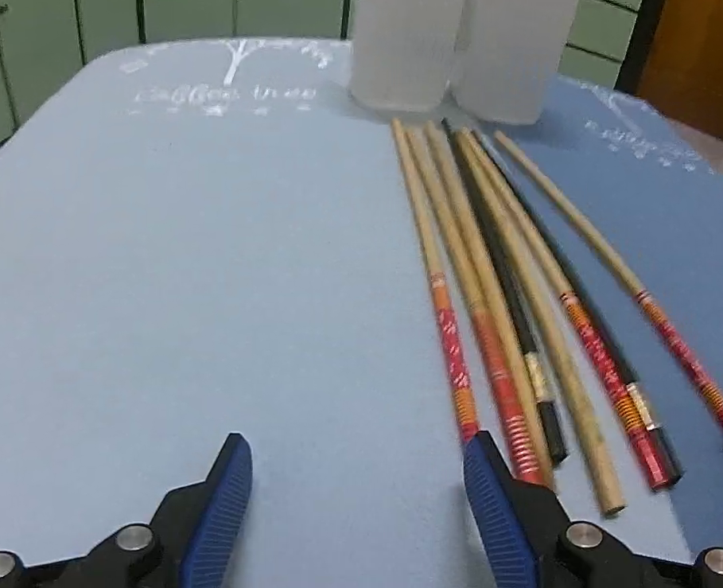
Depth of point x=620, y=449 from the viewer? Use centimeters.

~14.5 cm

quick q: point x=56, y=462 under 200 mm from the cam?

yes

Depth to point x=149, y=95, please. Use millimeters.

~311 mm

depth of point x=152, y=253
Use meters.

~0.192 m

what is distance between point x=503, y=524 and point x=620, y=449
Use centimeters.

~8.4 cm

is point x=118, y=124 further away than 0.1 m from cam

yes

